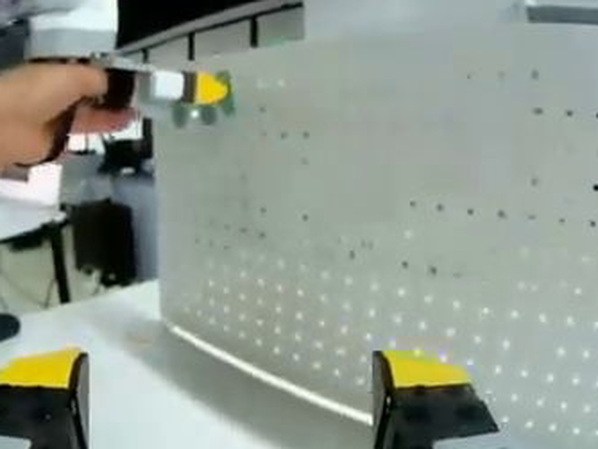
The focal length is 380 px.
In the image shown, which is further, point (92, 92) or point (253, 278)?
point (253, 278)

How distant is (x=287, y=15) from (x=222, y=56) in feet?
12.241

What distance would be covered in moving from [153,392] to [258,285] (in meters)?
0.175

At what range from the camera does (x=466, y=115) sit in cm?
26.1

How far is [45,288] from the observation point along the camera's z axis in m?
2.245

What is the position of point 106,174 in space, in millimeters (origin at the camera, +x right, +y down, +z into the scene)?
(-1468, -366, 2624)

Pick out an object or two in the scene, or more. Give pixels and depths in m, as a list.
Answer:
- board (493,254): 0.269 m
- table (170,432): 0.323 m

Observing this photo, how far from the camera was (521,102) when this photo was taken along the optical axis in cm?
23.5

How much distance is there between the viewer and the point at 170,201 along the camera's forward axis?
0.470m

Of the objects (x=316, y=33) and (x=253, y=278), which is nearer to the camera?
(x=253, y=278)

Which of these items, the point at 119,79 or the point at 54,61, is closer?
the point at 54,61

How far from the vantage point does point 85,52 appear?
0.683 feet

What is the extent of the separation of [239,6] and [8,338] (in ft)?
13.636

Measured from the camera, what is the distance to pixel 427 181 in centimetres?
29.0

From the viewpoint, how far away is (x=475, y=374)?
0.949 feet

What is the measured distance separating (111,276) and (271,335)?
2.434m

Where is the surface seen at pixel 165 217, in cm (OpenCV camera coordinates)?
(-17.7, -0.8, 48.4)

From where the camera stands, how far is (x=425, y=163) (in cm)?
28.8
